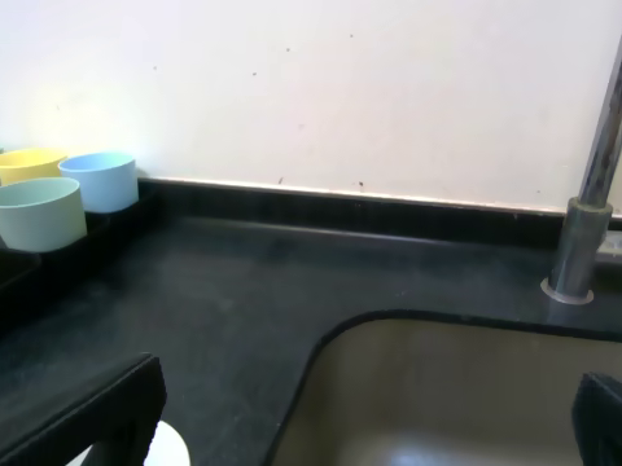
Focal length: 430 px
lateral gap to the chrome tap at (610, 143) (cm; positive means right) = +18.9
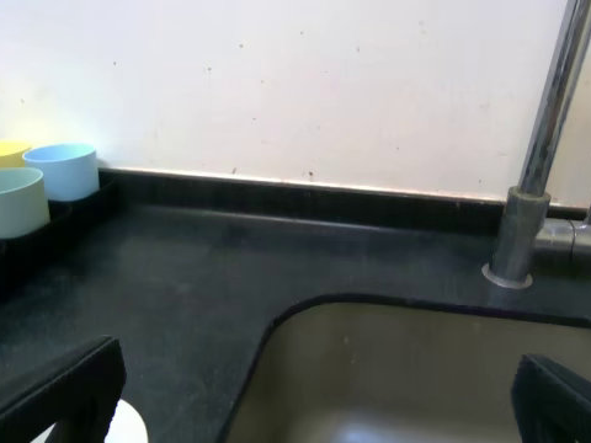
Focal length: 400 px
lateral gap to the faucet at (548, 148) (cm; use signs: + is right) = +19.1
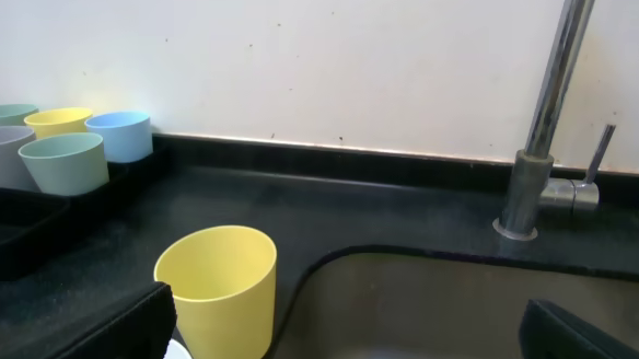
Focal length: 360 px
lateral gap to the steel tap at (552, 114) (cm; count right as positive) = +19.1
